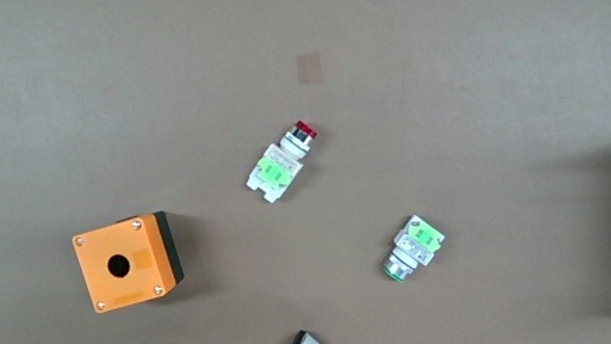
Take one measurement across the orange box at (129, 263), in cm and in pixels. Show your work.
True size ≈ 7.6 cm
Opposite edges: (117, 223), (141, 302)
Size in the image = √((141 - 117)² + (302 - 223)²) = 83 px
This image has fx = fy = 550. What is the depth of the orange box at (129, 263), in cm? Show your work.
Distance from the camera = focal length · true size / size in the image = 550 · 7.6 / 83 = 50.4 cm
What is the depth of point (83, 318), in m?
0.577
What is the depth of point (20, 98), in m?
0.554
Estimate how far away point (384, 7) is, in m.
0.534
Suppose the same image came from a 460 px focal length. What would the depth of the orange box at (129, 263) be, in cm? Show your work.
Distance from the camera = focal length · true size / size in the image = 460 · 7.6 / 83 = 42.1 cm
